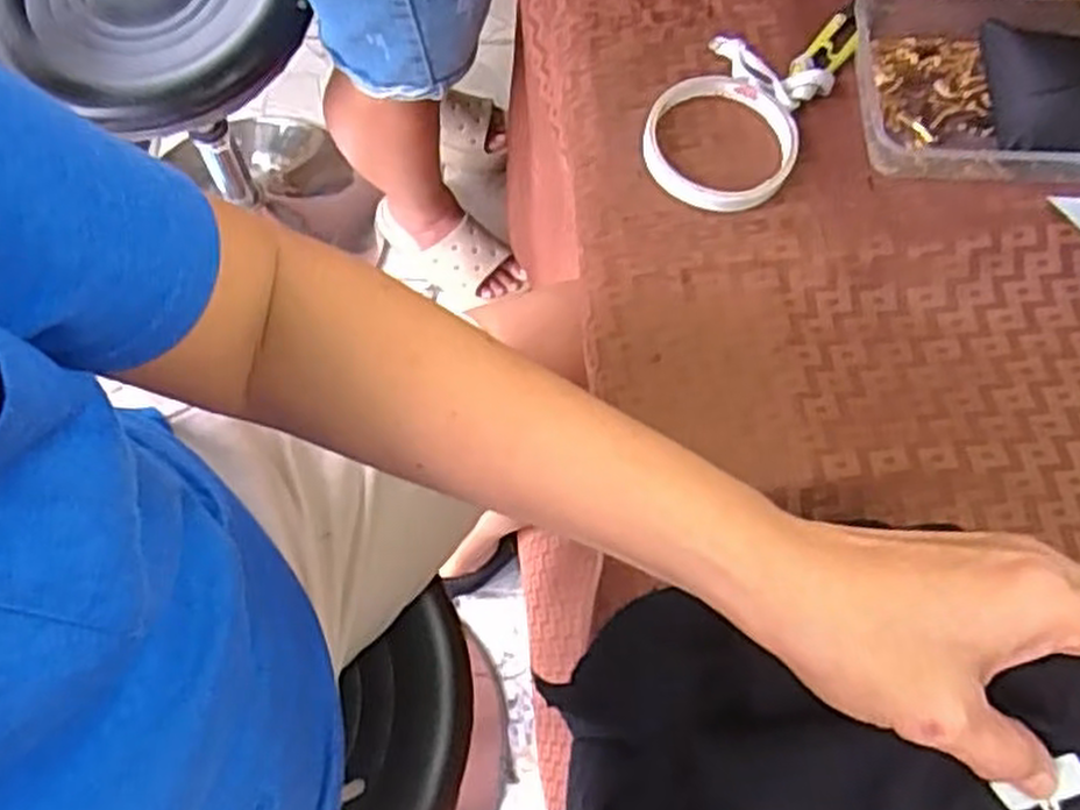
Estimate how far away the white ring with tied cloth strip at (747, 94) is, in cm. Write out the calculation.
Endpoints: (746, 43), (672, 199)
Real size ~ 9.9 cm
Size in the image = sqrt((746 - 672)**2 + (199 - 43)**2) = 173 px
Focal length ~ 900 px
Depth = focal length * real size / size in the image = 900 * 9.9 / 173 = 51.5 cm
